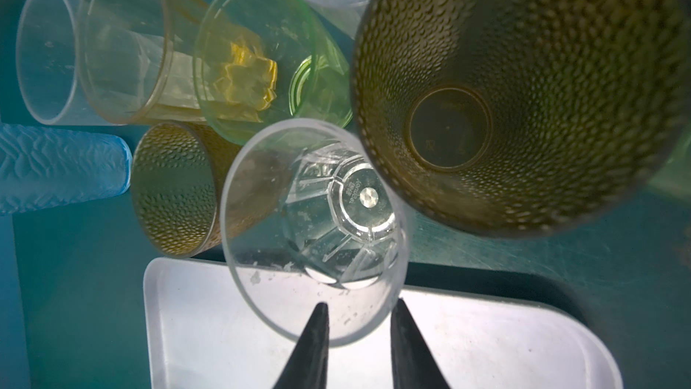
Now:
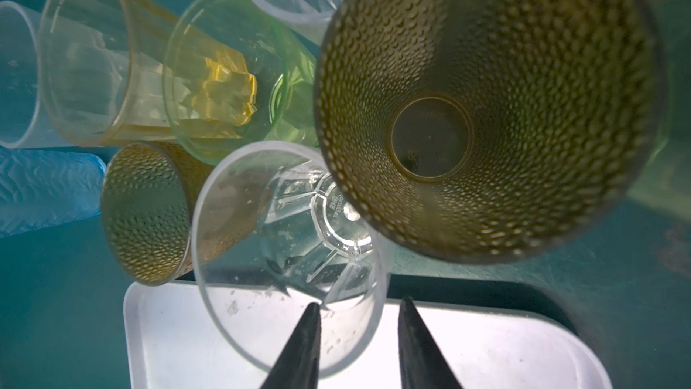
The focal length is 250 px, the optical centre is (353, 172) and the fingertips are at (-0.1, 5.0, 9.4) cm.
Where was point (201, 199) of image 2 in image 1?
[230, 174]
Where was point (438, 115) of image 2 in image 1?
[456, 106]
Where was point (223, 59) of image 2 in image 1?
[247, 44]
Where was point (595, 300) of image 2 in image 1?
[608, 295]
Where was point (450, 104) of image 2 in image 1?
[469, 95]
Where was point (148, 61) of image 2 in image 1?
[180, 43]
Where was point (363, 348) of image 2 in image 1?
[379, 322]
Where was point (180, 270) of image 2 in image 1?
[204, 245]
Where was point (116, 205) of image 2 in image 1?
[144, 181]
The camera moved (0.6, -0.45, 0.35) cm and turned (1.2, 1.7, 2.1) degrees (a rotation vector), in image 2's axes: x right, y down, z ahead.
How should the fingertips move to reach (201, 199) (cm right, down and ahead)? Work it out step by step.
Match in image 1: (230, 174)
Lens distortion: small
Without the rotation = (230, 174) rotated by (-1.2, -1.7, -2.1) degrees = (221, 184)
Parallax in x = 221 - 201 = 20 px
Pixels from centre = 221 - 353 = -132 px
Depth = (focal length · move right - pixels from centre · move ahead) / parallax = (250 · 0.6 - (-132) · 0.35) / 20 = (150 - (-46.2)) / 20 = 196.2 / 20 = 9.8 cm
Right of the camera = (x - centre x) · depth / focal length = (201 - 353) · 9.8 / 250 = -6.0 cm
Down from the camera = (y - centre y) · depth / focal length = (199 - 172) · 9.8 / 250 = 1.1 cm
From the fingertips = (right, down, depth) - fingertips = (-6.0, 1.1, 9.8) - (-0.1, 5.0, 9.4) = (-5.9, -3.9, 0.4) cm
Between the fingers? no
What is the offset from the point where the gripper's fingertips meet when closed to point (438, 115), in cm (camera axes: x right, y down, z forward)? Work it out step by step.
Match in image 1: (456, 106)
Lens distortion: small
Without the rotation = (456, 106) rotated by (-1.2, -1.7, -2.1) degrees = (445, 109)
Parallax in x = 445 - 438 = 7 px, too small to triangulate
Depth by eye ≈ 14.6 cm
Right of the camera ≈ 4.9 cm
Down from the camera ≈ -3.1 cm
From the fingertips = (right, down, depth) - fingertips = (4.9, -3.1, 14.6) - (-0.1, 5.0, 9.4) = (5.0, -8.1, 5.2) cm
Between the fingers? no
